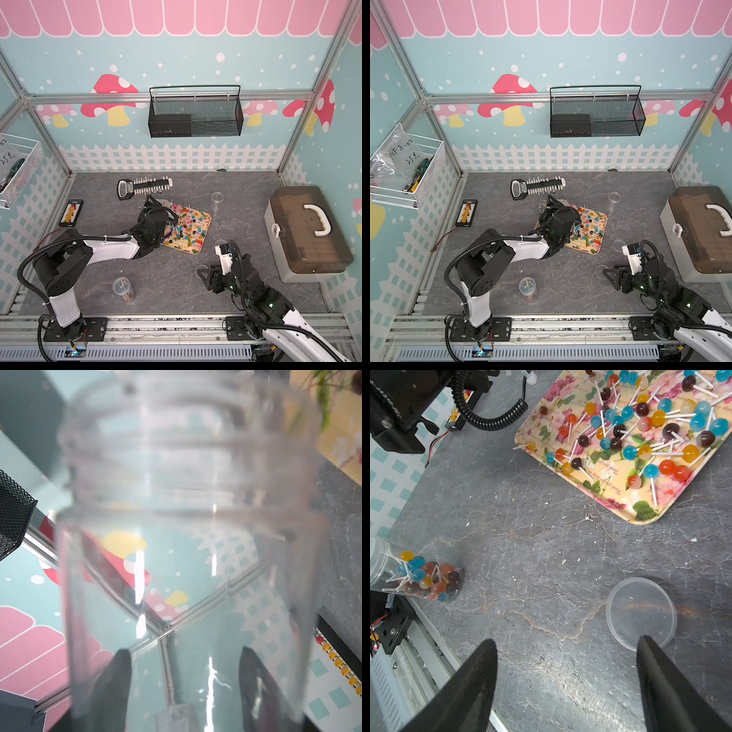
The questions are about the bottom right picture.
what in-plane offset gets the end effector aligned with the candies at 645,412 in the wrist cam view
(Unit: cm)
9.2 cm right / 9.2 cm up
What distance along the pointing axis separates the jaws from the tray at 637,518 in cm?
Around 14.0 cm
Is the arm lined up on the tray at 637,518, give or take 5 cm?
No
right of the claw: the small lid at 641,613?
Yes
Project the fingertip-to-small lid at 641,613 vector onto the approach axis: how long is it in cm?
Around 7.6 cm
